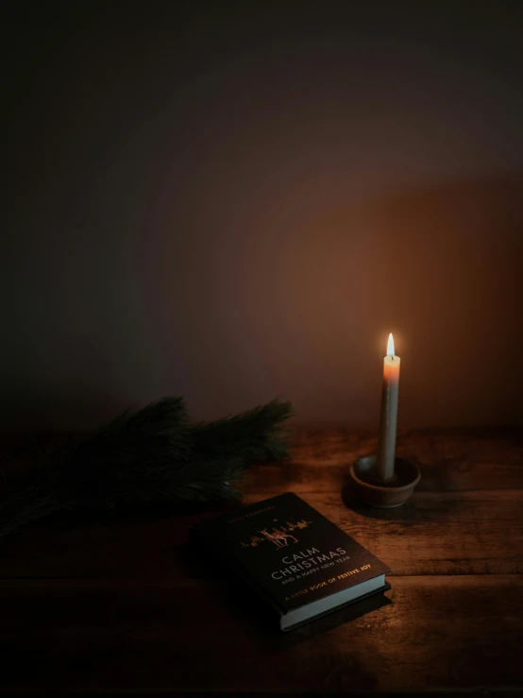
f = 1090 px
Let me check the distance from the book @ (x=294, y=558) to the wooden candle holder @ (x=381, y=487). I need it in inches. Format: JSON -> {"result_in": 6}
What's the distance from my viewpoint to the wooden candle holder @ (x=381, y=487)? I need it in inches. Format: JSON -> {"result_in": 49}
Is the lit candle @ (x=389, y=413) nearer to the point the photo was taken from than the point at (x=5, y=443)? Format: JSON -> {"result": true}
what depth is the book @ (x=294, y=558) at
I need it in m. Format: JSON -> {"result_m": 1.14}
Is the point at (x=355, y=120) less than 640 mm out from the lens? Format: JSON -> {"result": false}
